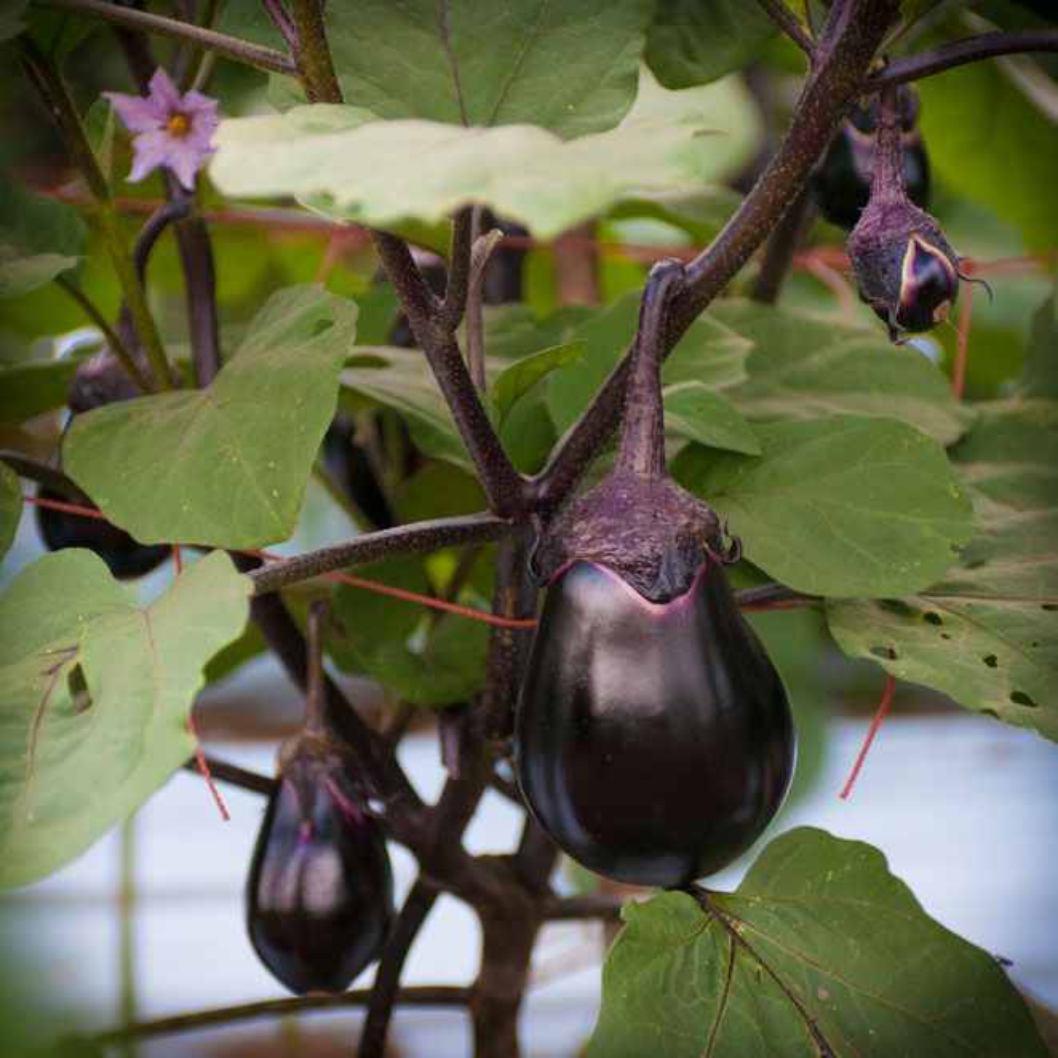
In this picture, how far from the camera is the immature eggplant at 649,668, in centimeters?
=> That's 56.7 centimeters.
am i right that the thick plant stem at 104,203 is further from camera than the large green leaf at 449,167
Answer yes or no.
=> Yes
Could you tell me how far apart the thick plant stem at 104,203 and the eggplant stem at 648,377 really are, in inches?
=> My estimate is 10.7 inches.
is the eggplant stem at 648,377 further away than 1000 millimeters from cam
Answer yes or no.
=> No
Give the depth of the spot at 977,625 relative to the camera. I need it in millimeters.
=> Around 672 millimeters.
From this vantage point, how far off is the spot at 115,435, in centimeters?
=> Roughly 67.0 centimeters.
